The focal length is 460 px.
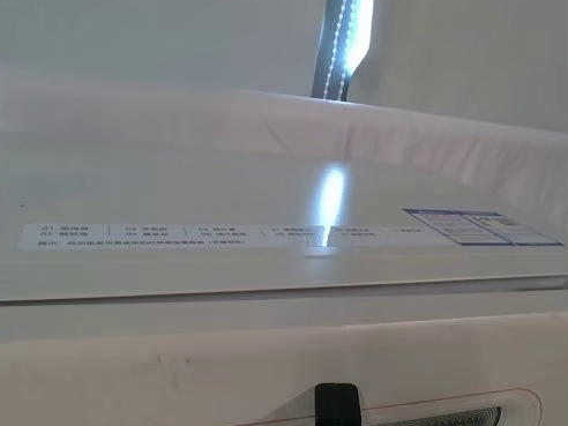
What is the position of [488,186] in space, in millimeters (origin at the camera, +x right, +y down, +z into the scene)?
(299, -39, 653)

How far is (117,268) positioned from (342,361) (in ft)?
0.311

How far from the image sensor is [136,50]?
0.627m

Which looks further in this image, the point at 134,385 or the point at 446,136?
the point at 446,136

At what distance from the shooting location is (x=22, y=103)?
401 millimetres

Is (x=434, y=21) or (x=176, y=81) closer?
(x=176, y=81)

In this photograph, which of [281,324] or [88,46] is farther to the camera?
[88,46]

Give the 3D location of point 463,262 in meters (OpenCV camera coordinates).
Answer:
(0.096, 0.027, 0.239)

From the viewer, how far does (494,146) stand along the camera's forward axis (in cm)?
62.7

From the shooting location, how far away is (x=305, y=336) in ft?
0.546

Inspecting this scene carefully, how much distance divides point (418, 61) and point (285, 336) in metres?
0.739

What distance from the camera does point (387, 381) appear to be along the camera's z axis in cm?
17.8

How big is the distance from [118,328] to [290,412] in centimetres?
7.1

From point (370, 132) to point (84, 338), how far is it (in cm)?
44.3

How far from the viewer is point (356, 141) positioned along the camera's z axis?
53.5 cm

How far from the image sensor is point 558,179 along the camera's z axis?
2.312 feet

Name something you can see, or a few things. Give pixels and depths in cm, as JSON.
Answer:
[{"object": "door panel", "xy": [110, 385], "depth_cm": 15.6}]

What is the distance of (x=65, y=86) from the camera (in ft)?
1.353
